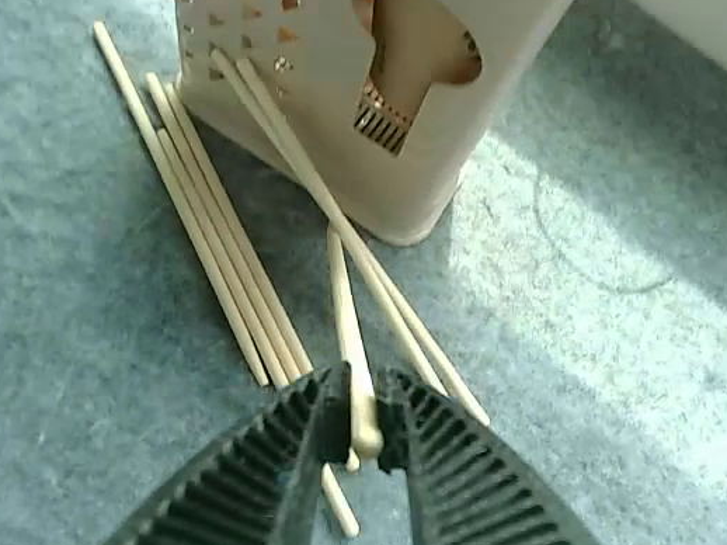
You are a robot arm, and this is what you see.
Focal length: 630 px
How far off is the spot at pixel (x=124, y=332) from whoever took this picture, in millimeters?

263 mm.

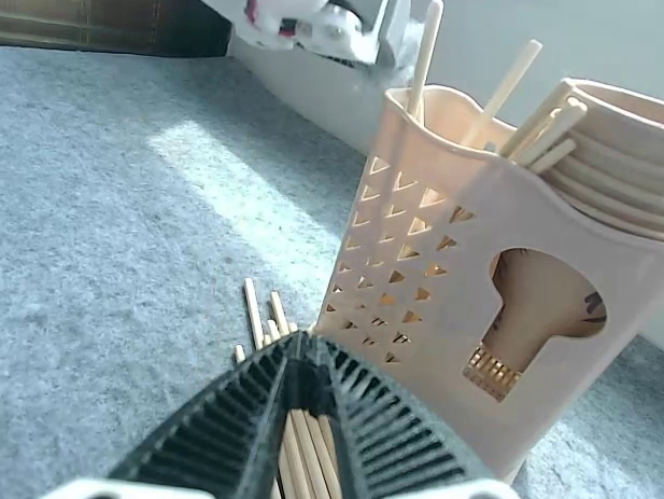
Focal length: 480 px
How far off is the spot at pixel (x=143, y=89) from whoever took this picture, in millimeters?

568 mm.

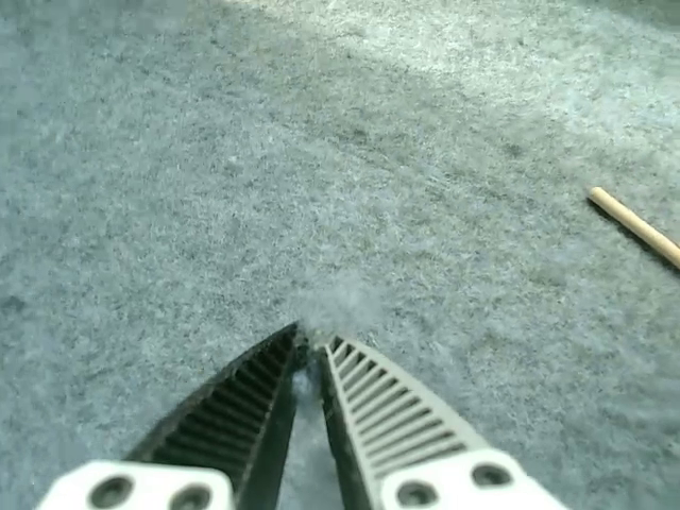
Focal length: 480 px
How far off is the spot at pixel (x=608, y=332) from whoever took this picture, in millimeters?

170 mm.

